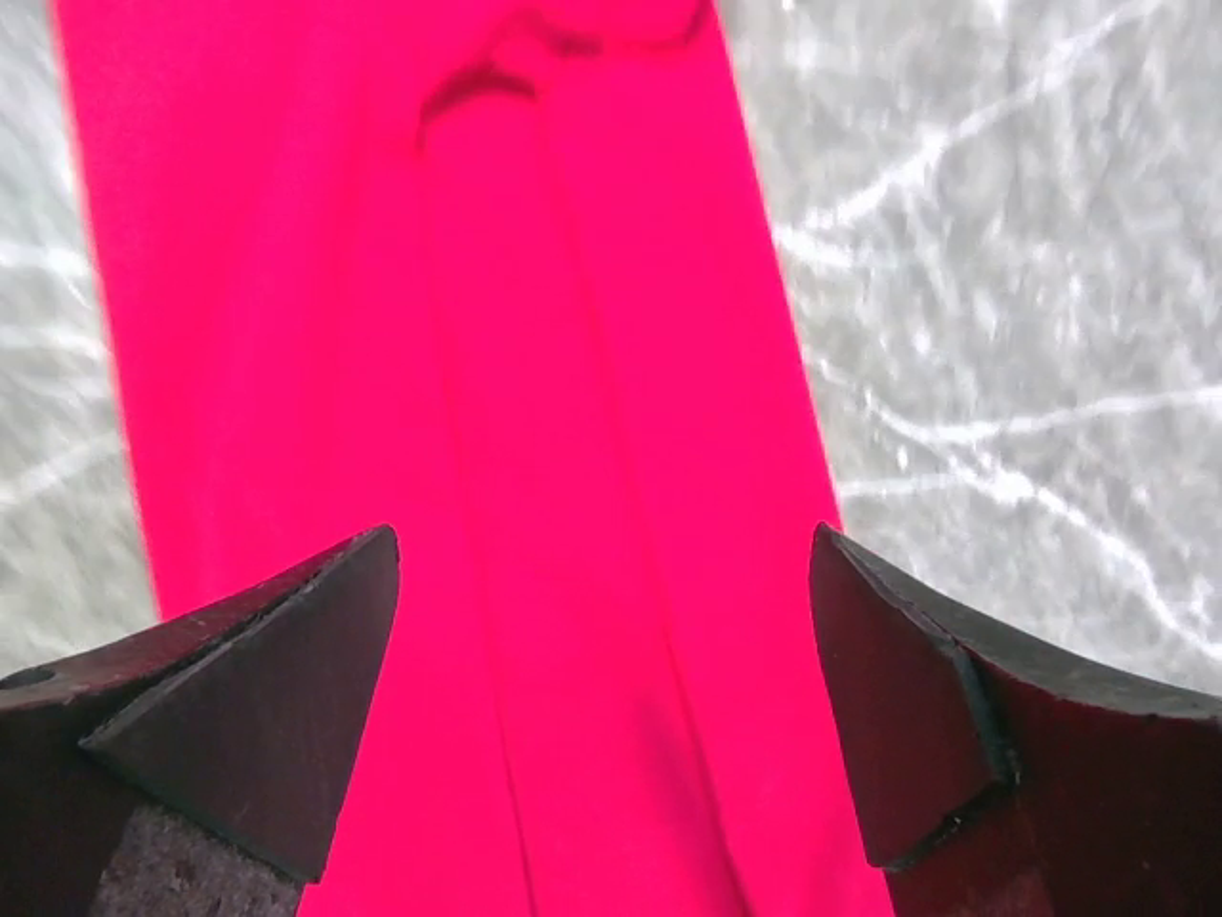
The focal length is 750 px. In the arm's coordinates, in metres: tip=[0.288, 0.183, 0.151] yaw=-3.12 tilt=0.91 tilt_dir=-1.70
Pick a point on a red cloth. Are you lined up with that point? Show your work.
Red cloth: at (443, 281)
Where the gripper would land if it went straight down: (549, 511)
Offset right in the image ≈ -0.040 m
Offset up in the image ≈ 0.086 m
Image right, in the arm's axes = (cos(yaw), sin(yaw)) = (cos(-3.12), sin(-3.12)) = (-1.000, -0.022)
Image up, in the arm's axes = (-sin(yaw), cos(yaw)) = (0.022, -1.000)
Move = offset right × image right + offset up × image up = -0.040 × (-1.000, -0.022) + 0.086 × (0.022, -1.000) = (0.042, -0.085) m
Goal = tip + move = (0.288, 0.183) + (0.042, -0.085) = (0.330, 0.098) m
Distance to move = √(0.042² + (-0.085)²) = 0.095 m
Lined up (within 0.02 m)? 0.095 ≥ 0.02, so no
